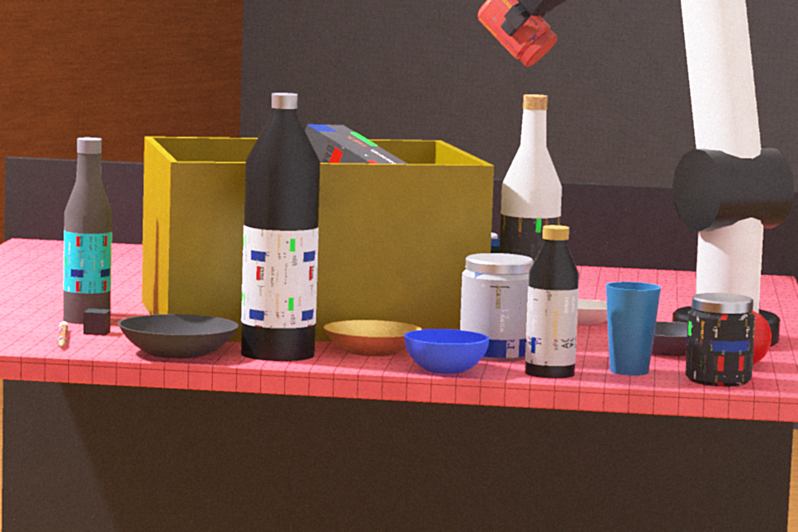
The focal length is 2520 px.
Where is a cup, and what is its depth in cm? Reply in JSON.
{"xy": [631, 325], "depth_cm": 293.0}
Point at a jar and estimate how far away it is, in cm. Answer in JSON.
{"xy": [497, 302], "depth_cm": 298.6}
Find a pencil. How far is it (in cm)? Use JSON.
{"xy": [62, 334], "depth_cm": 302.9}
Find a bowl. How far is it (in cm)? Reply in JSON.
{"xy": [369, 336], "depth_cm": 307.9}
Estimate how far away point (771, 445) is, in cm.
380.6
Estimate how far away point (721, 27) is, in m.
3.150
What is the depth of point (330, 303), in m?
3.091
